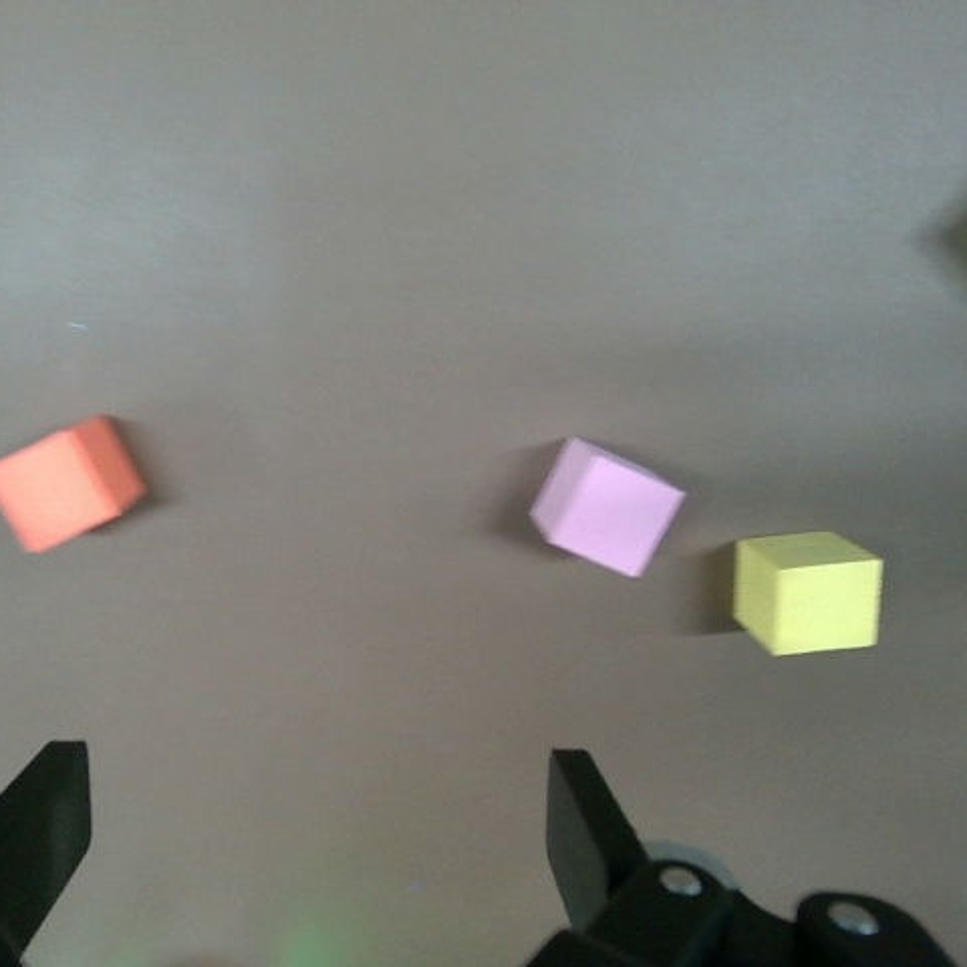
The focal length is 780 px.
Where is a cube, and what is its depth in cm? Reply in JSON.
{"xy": [601, 508], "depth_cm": 47.4}
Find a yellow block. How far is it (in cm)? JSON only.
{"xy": [808, 589], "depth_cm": 48.7}
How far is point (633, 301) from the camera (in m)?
0.50
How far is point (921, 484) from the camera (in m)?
0.53
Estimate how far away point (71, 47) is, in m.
0.47
